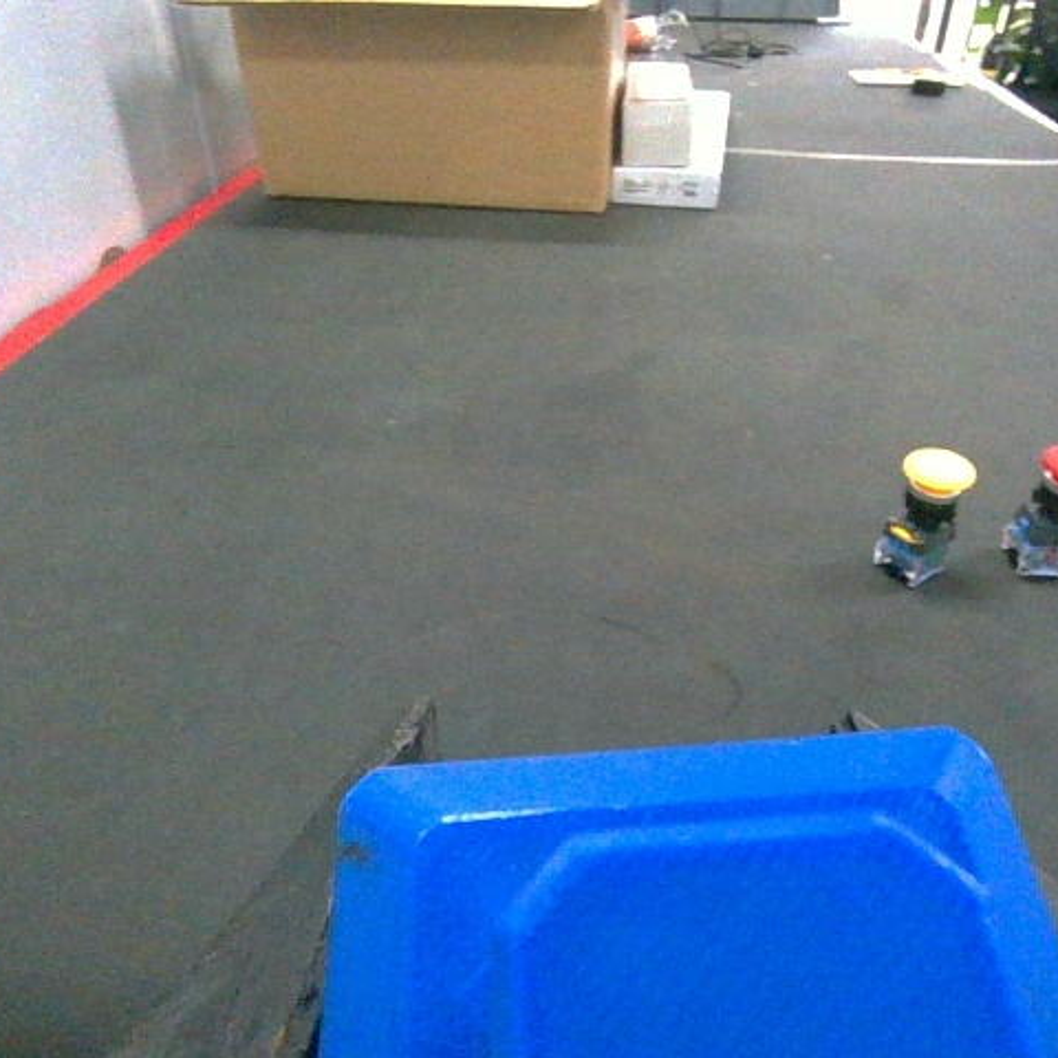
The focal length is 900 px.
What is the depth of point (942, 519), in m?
0.516
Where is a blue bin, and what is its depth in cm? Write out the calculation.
Position in the image: (807, 898)
Edges: (336, 893), (1039, 893)
Size in pixels = 1039 − 336 = 703 px
True size ≈ 4.8 cm
Depth = focal length × true size / size in pixels = 900 × 4.8 / 703 = 6.1 cm
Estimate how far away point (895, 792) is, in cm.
6.2
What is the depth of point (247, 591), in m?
0.542
